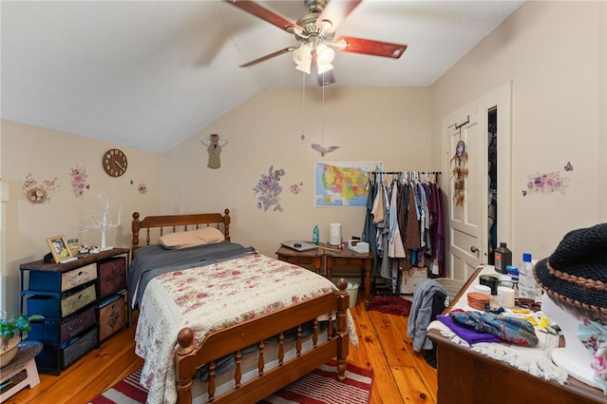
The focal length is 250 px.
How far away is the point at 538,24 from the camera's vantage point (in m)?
1.63

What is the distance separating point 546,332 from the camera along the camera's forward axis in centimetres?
95

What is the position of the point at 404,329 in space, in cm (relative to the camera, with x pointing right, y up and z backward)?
(98, -124, -239)

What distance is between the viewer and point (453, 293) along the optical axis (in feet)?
7.69

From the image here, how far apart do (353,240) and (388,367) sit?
4.57 feet

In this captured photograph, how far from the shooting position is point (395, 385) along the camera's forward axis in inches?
67.8

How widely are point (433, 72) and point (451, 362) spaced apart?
298cm

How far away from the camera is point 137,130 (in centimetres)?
269

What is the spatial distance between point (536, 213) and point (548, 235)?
0.16 m

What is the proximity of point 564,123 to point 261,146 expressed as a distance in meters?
2.89

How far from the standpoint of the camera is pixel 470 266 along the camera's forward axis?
2343 millimetres

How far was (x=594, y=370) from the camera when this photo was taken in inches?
26.3

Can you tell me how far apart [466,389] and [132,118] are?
10.5ft

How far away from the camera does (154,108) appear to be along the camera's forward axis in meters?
2.52

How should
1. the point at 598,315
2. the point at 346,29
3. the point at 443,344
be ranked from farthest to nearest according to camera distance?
1. the point at 346,29
2. the point at 443,344
3. the point at 598,315

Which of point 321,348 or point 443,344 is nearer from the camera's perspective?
point 443,344

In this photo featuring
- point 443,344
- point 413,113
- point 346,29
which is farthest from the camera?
point 413,113

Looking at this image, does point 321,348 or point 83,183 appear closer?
point 321,348

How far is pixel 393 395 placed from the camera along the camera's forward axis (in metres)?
1.63

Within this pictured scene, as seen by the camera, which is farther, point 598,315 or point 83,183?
point 83,183

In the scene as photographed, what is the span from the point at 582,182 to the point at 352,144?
2239 mm

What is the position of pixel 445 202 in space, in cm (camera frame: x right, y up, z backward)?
(162, 0, -282)

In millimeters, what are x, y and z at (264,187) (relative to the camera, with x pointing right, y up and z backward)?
(-536, 197, -3404)
